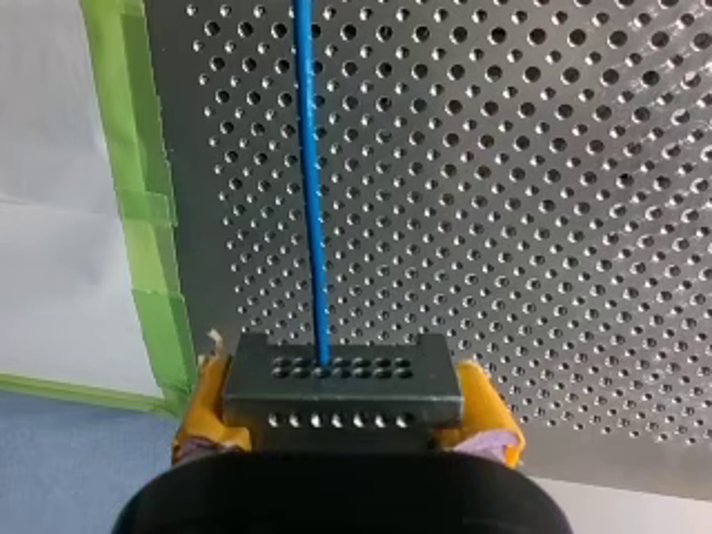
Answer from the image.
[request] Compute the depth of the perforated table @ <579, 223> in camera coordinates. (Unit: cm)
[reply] 41.9 cm.
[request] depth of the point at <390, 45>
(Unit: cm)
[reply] 37.6 cm.
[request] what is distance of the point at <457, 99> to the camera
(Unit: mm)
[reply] 388 mm.
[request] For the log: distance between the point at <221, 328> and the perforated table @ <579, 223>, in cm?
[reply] 28.1 cm.
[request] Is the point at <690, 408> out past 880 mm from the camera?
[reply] No.
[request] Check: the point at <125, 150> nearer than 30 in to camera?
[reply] Yes.
